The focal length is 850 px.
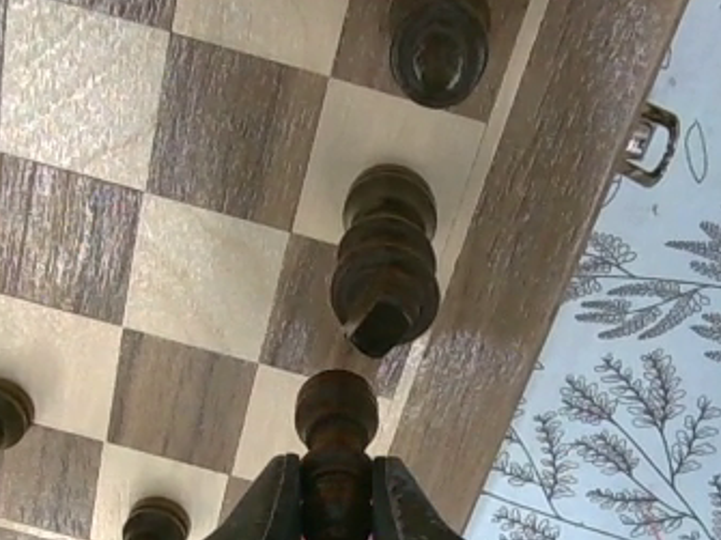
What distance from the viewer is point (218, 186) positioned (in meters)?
0.166

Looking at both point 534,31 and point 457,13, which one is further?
point 534,31

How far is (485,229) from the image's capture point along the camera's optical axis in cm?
16.6

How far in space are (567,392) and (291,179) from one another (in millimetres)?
89

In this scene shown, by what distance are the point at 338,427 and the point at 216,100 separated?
6.5 centimetres

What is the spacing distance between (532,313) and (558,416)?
1.87 inches

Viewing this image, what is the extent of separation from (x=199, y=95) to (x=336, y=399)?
0.204 feet

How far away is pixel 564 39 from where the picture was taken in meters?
0.153

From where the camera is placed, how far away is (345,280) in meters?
0.123

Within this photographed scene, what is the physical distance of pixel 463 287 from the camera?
17.1cm

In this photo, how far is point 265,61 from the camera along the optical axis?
15.7cm

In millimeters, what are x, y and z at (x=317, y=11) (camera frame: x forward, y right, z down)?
(154, -8, -45)

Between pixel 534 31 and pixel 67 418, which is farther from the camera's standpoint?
pixel 67 418

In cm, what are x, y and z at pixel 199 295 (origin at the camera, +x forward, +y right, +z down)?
(17.5, -3.4, 0.6)

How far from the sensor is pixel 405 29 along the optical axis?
111 millimetres

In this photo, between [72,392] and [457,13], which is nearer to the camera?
[457,13]

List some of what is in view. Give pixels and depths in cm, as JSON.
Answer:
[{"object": "board", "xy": [517, 171], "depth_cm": 16.1}]

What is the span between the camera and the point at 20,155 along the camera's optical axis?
0.167m
